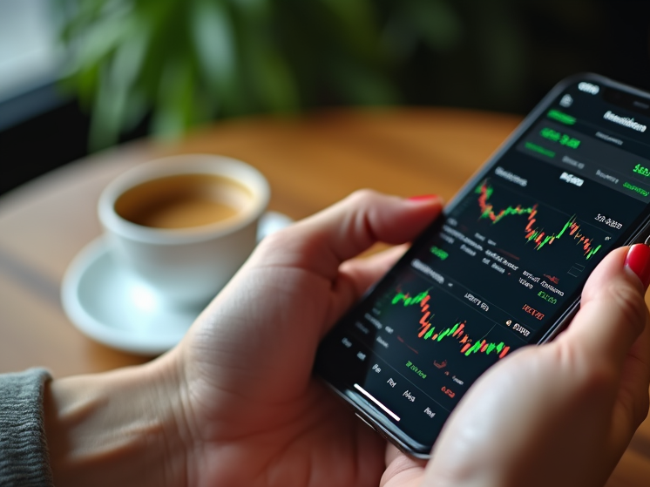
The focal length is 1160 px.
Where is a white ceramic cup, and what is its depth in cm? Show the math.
Location: (185, 247)
Opposite edges: (113, 256), (268, 200)
Size in the image = sqrt((268 - 113)^2 + (256 - 200)^2) = 165 px
Actual size: about 9.0 cm
Distance = focal length * actual size / size in the image = 1160 * 9.0 / 165 = 63.3 cm
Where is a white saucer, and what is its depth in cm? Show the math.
Location: (127, 300)
Opposite edges: (65, 313), (288, 220)
Size in the image = sqrt((288 - 65)^2 + (313 - 220)^2) = 242 px
Actual size: about 13.5 cm
Distance = focal length * actual size / size in the image = 1160 * 13.5 / 242 = 64.7 cm
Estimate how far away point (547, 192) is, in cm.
55.1
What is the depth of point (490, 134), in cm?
80.2
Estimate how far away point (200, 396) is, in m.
0.549
